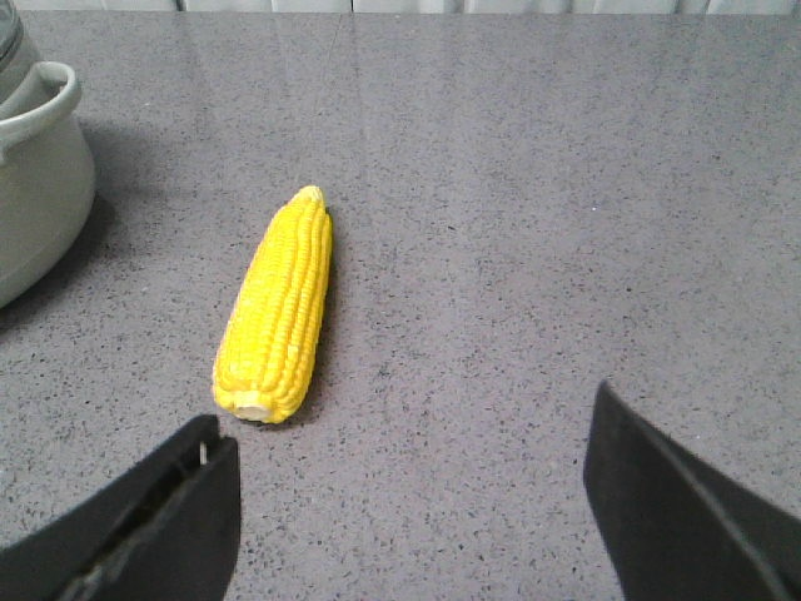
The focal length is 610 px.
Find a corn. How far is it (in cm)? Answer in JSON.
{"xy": [265, 356], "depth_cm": 31.4}
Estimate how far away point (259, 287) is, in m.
0.35
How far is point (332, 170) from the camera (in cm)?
49.9
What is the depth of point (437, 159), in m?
0.51
